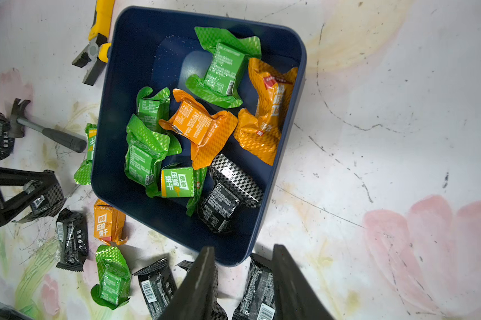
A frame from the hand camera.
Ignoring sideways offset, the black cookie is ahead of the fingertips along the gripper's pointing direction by four inches.
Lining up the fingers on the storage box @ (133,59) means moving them five inches to the left and three inches up.
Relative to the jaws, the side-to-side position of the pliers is seven inches to the left.
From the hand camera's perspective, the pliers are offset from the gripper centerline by five inches up.
